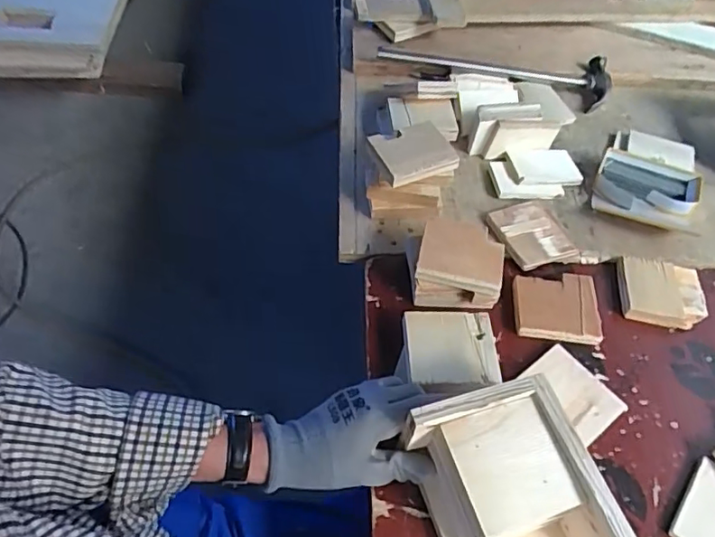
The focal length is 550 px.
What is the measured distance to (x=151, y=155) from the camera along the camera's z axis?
147.1cm

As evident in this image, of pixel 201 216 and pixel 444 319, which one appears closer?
pixel 444 319

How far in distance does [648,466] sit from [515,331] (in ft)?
0.586

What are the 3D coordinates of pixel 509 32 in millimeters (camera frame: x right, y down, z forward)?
(245, -380, 887)

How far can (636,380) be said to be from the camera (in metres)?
0.585

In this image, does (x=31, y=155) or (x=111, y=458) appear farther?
(x=31, y=155)

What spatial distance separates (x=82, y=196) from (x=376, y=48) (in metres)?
0.881

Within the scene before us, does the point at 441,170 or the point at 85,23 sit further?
the point at 85,23

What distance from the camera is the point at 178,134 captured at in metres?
1.469

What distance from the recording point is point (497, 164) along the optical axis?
74.7 cm

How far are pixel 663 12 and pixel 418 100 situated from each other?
1.689 ft

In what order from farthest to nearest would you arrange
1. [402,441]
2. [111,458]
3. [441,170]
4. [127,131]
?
[127,131], [441,170], [402,441], [111,458]

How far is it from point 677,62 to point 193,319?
1180 millimetres

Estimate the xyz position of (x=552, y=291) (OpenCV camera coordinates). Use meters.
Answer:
(0.220, 0.026, 0.623)

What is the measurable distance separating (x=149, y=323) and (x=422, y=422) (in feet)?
3.648

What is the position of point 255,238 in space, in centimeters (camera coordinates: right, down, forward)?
(-27.5, -8.2, 149.3)

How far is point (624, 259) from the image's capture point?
66.8 centimetres

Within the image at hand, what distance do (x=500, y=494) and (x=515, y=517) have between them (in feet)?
0.064

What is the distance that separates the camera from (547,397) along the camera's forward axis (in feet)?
1.528

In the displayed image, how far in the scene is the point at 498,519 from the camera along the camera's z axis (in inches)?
16.71

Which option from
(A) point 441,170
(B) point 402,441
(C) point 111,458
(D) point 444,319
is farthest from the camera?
(A) point 441,170

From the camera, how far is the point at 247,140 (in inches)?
60.47

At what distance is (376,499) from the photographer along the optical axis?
0.495m
